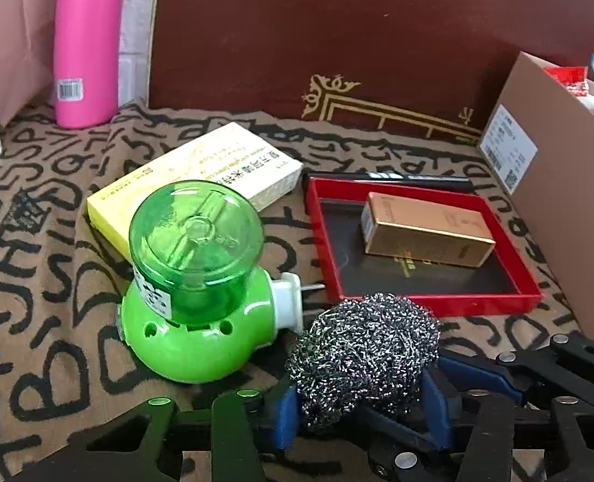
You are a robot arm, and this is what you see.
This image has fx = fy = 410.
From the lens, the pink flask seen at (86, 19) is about two hundred seventy-five millimetres away.
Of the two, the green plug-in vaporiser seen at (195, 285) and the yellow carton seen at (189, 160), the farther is the yellow carton.
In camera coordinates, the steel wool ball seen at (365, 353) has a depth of one hundred thirty millimetres.
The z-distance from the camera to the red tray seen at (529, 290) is two hundred thirty-four millimetres.
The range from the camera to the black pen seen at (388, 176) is two hundred ninety-four millimetres.
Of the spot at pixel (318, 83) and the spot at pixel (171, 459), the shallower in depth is the spot at pixel (171, 459).
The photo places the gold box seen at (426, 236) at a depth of two hundred thirty-five millimetres.
